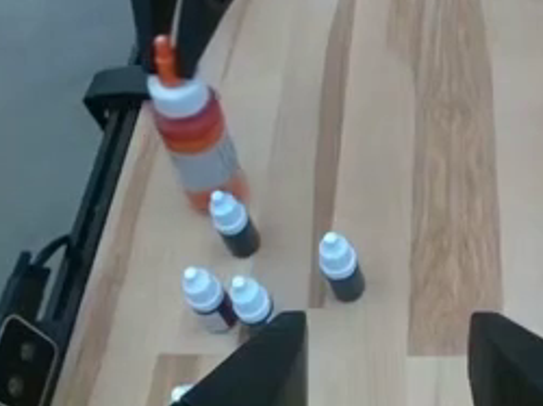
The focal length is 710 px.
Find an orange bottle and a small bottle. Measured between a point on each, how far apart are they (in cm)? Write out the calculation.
Orange bottle: pixel (192, 124), depth ≈ 34.8 cm
Small bottle: pixel (235, 224), depth ≈ 37.1 cm
Gap across the image ≈ 5.3 cm
Depth gap = 37.1 - 34.8 = 2.3 cm
Total distance = sqrt(gap across the image^2 + depth gap^2) = sqrt(5.3^2 + 2.3^2) = 5.8 cm
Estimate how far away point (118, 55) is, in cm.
185.2
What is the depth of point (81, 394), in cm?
36.7
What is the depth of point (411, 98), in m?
0.43
